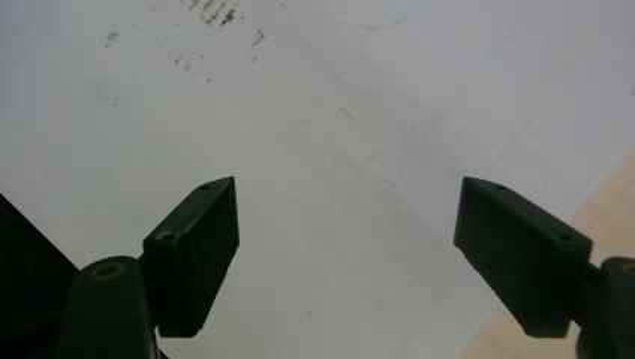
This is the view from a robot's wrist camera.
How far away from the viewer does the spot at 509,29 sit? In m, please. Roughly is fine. 0.25
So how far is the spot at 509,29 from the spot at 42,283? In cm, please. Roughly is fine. 57
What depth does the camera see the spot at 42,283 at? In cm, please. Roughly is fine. 40
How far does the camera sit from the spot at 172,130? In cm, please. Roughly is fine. 27
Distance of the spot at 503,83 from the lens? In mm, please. 249
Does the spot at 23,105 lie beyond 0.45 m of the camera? No
